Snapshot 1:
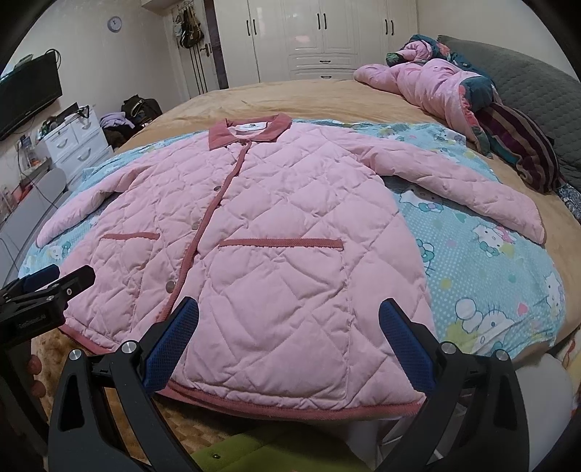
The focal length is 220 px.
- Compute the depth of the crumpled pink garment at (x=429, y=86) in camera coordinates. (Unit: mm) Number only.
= 623
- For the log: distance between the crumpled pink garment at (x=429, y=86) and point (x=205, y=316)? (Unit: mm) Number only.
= 1053
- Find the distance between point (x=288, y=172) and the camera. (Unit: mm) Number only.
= 371
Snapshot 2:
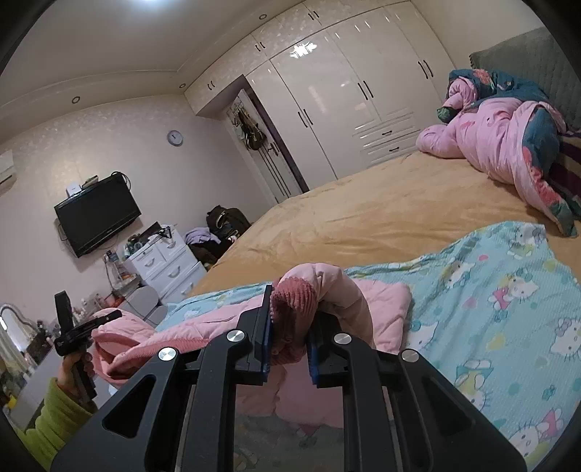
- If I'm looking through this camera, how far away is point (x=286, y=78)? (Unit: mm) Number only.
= 2142
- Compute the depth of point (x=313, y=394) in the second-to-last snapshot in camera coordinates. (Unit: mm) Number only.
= 144
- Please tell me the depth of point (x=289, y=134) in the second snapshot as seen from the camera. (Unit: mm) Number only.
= 2522
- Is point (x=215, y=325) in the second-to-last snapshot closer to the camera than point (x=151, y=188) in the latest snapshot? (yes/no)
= Yes.
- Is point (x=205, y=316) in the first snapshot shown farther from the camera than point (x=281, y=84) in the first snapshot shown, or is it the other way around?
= point (x=281, y=84) in the first snapshot shown
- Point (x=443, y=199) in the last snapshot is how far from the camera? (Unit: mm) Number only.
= 661
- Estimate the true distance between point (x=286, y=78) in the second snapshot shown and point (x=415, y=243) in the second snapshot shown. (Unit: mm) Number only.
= 2514
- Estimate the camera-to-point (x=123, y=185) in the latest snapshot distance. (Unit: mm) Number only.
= 1651
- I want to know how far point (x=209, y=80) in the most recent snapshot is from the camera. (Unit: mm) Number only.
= 2400
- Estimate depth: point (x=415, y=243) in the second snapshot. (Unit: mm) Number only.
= 550
